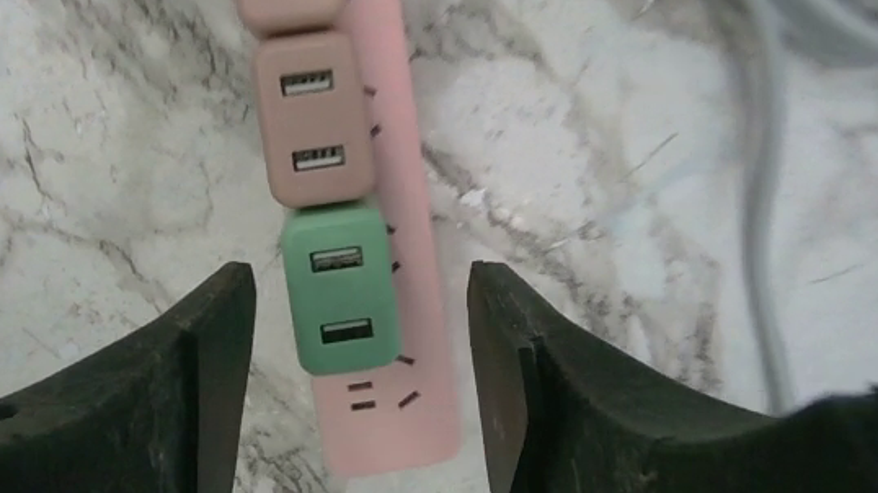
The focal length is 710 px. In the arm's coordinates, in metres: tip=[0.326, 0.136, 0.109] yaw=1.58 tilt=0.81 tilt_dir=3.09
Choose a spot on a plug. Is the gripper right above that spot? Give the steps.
Plug: at (337, 248)
Spot straight below the gripper: (362, 257)
Error right in the picture ≈ -0.006 m
Error up in the picture ≈ 0.002 m
Picture right, in the arm's axes = (cos(yaw), sin(yaw)) = (cos(1.58), sin(1.58)) = (-0.009, 1.000)
Picture up, in the arm's axes = (-sin(yaw), cos(yaw)) = (-1.000, -0.009)
Move = error right · picture right + error up · picture up = -0.006 · (-0.009, 1.000) + 0.002 · (-1.000, -0.009) = (-0.002, -0.006) m
Goal = tip + move = (0.326, 0.136) + (-0.002, -0.006) = (0.324, 0.130) m
Length of the move = √((-0.002)² + (-0.006)²) = 0.006 m
Lined up (within 0.02 m)? 0.006 < 0.02, so yes
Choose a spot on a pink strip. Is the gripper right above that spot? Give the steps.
Pink strip: at (389, 436)
Spot straight below the gripper: (362, 257)
Error right in the picture ≈ 0.008 m
Error up in the picture ≈ -0.065 m
Picture right, in the arm's axes = (cos(yaw), sin(yaw)) = (cos(1.58), sin(1.58)) = (-0.009, 1.000)
Picture up, in the arm's axes = (-sin(yaw), cos(yaw)) = (-1.000, -0.009)
Move = error right · picture right + error up · picture up = 0.008 · (-0.009, 1.000) + (-0.065) · (-1.000, -0.009) = (0.065, 0.009) m
Goal = tip + move = (0.326, 0.136) + (0.065, 0.009) = (0.391, 0.145) m
Length of the move = √(0.065² + 0.009²) = 0.066 m
Lined up (within 0.02 m)? 0.066 ≥ 0.02, so no
